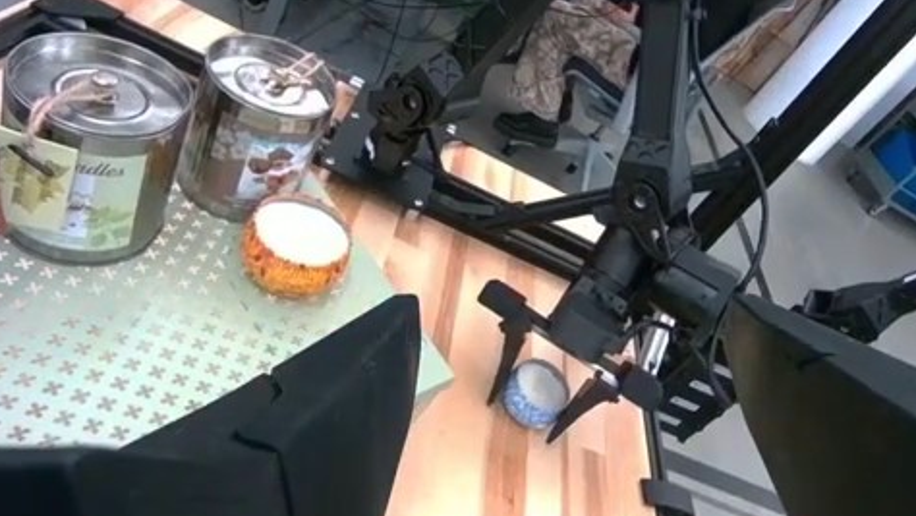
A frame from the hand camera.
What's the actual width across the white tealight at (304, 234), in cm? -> about 5 cm
